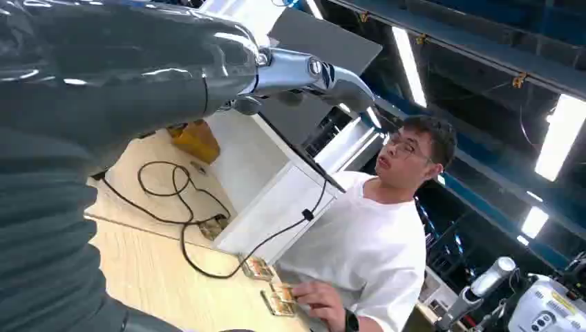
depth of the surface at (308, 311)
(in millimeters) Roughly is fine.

718

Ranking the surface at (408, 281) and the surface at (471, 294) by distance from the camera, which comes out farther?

surface at (471, 294)

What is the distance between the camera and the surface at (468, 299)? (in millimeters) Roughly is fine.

1710

